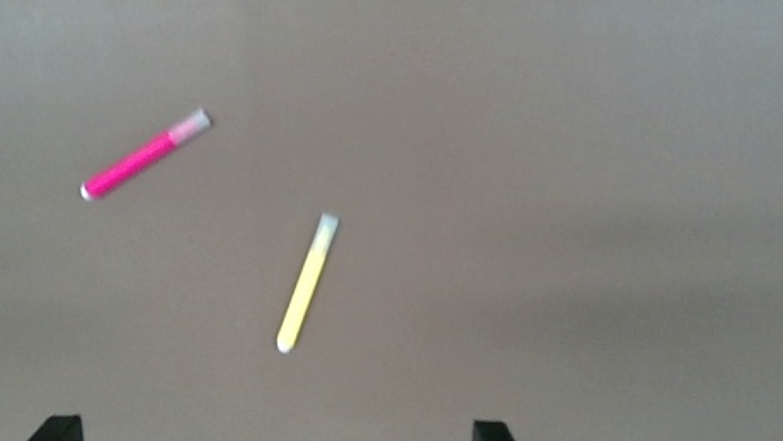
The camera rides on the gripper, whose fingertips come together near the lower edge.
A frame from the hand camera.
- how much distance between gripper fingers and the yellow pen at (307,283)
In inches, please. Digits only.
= 17.3
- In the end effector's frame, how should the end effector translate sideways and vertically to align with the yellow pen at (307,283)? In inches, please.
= left: 0.1, then down: 2.8
